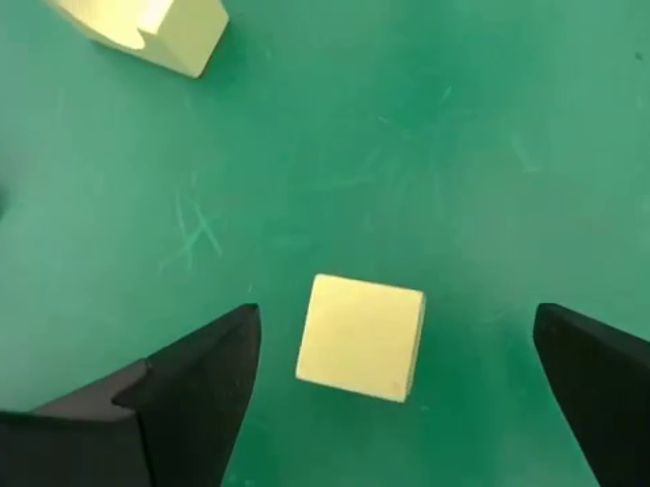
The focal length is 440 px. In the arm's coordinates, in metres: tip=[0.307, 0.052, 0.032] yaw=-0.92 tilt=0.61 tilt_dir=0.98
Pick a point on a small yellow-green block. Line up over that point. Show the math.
Small yellow-green block: at (360, 336)
Going straight down, the gripper lands at: (405, 323)
Gap right in the picture ≈ -0.013 m
Gap up in the picture ≈ -0.004 m
Picture right, in the arm's axes = (cos(yaw), sin(yaw)) = (cos(-0.92), sin(-0.92)) = (0.606, -0.796)
Picture up, in the arm's axes = (-sin(yaw), cos(yaw)) = (0.796, 0.606)
Move = gap right × picture right + gap up × picture up = -0.013 × (0.606, -0.796) + (-0.004) × (0.796, 0.606) = (-0.011, 0.008) m
New position = tip + move = (0.307, 0.052) + (-0.011, 0.008) = (0.296, 0.060) m
Distance to move = √((-0.011)² + 0.008²) = 0.014 m
Already lined up (within 0.02 m)? 0.014 < 0.02, so yes
